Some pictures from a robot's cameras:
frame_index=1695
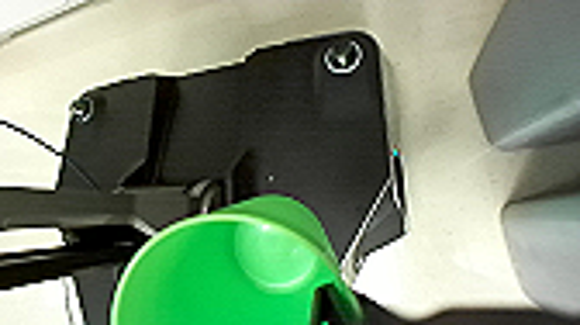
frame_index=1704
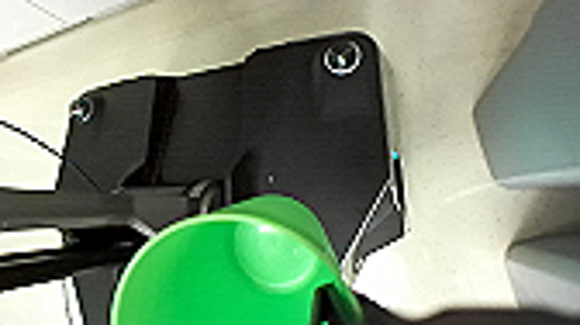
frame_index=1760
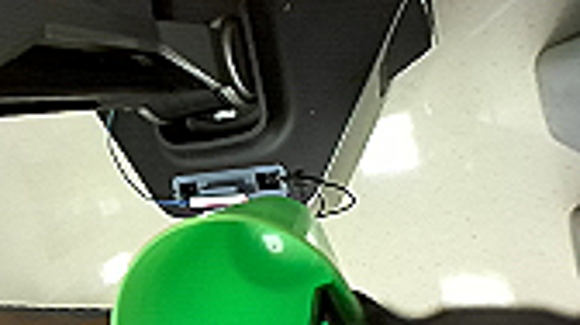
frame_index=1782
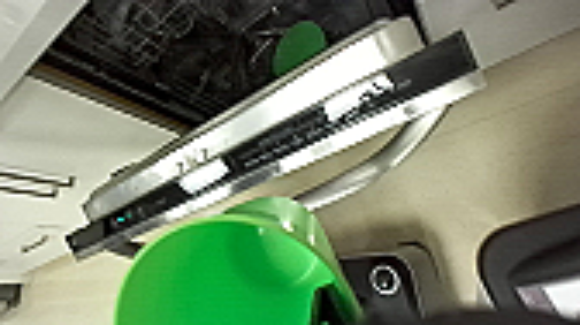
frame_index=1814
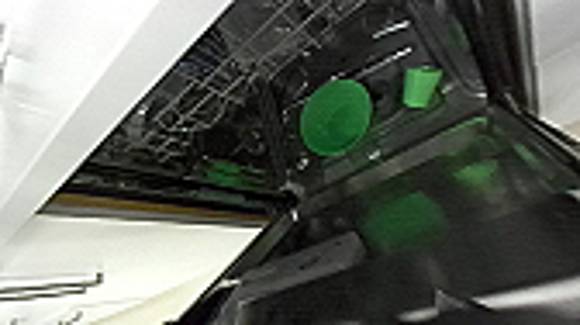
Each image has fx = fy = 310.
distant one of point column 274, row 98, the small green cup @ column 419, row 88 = point column 274, row 98
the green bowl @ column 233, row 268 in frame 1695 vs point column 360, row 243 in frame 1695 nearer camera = the green bowl @ column 233, row 268 in frame 1695
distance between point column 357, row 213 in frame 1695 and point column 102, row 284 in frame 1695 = 44.7 centimetres
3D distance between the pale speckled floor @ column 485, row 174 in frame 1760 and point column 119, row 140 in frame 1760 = 76.8 centimetres
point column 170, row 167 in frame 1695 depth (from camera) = 57.5 centimetres
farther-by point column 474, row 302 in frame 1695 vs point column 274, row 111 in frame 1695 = 22.7 centimetres
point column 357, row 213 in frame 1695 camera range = 41.7 centimetres
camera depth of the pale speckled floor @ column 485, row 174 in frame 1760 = 68.5 centimetres
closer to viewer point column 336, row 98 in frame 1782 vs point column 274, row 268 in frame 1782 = point column 274, row 268 in frame 1782
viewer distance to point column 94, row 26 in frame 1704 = 109.2 centimetres
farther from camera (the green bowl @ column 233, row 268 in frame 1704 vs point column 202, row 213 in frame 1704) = point column 202, row 213 in frame 1704
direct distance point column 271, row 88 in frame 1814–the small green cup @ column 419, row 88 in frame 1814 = 36.4 centimetres
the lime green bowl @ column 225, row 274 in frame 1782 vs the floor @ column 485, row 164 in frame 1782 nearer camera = the lime green bowl
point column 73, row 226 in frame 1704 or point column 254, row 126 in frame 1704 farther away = point column 254, row 126 in frame 1704
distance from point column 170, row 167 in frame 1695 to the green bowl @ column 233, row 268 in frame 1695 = 43.7 centimetres
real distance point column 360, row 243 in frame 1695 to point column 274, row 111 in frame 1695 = 23.7 centimetres
